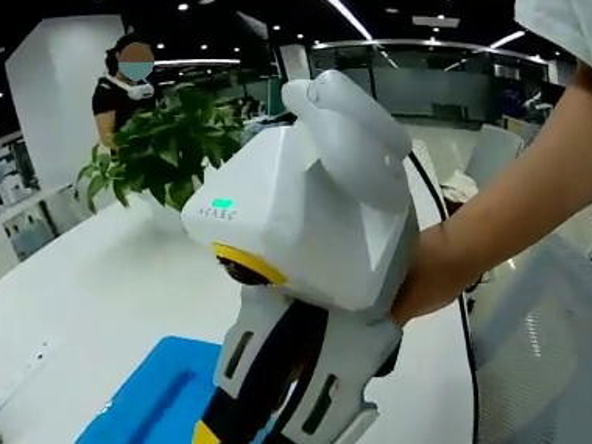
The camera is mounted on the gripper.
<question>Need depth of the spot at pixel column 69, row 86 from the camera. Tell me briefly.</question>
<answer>Somewhere near 221.7 cm.</answer>
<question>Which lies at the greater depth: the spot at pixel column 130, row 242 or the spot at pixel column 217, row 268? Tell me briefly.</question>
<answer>That's the spot at pixel column 130, row 242.</answer>
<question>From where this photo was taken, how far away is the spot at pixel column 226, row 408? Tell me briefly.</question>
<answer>Maybe 14.4 cm.</answer>
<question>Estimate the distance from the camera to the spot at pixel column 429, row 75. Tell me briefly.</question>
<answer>519.1 cm from the camera.</answer>
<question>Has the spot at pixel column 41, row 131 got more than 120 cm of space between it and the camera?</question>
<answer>yes</answer>
